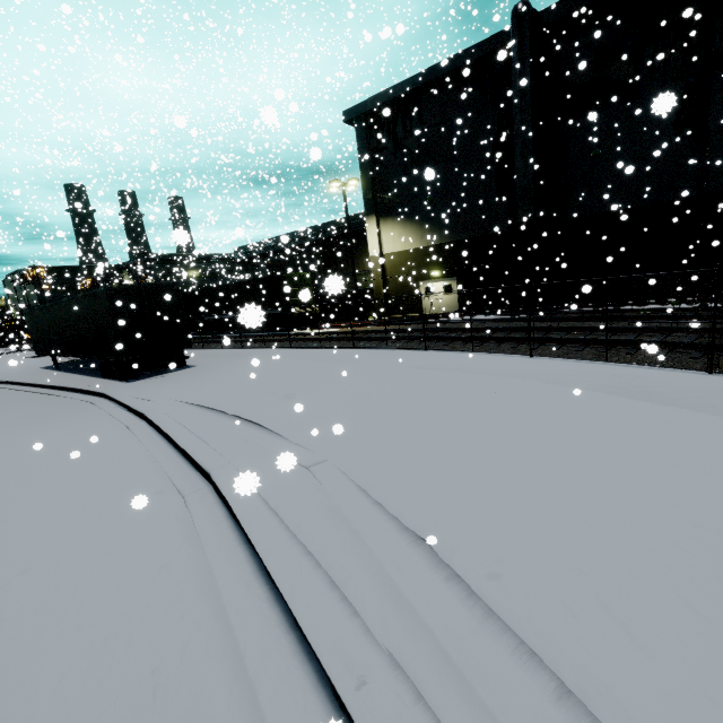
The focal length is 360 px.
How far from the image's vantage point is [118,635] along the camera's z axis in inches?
123

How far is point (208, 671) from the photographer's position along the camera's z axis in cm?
270

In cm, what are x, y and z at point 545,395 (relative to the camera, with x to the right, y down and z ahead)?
(345, 65, 679)

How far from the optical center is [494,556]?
122 inches

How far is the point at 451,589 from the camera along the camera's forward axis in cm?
279

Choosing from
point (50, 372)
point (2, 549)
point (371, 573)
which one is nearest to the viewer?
point (371, 573)

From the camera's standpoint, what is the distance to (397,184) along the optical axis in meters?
27.2

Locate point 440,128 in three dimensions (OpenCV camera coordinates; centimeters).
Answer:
(534, -1587, 2459)

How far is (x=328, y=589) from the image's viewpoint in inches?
116

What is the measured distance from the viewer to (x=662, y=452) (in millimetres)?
4383

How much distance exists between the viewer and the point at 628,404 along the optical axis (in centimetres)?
591

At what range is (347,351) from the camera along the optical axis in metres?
15.6

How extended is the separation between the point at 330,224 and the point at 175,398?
36.6m

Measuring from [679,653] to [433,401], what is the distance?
5.20m

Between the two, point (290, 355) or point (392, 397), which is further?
point (290, 355)

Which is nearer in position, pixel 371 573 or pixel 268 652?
pixel 268 652

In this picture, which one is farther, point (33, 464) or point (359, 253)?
point (359, 253)

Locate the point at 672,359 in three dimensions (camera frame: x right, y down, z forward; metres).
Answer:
(7.27, -0.04, 8.45)

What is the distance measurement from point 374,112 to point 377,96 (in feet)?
3.87

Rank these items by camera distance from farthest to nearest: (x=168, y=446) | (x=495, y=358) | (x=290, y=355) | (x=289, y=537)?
(x=290, y=355) > (x=495, y=358) > (x=168, y=446) > (x=289, y=537)

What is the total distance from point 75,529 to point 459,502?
500 centimetres

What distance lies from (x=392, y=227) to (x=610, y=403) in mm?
24886

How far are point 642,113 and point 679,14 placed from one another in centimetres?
398
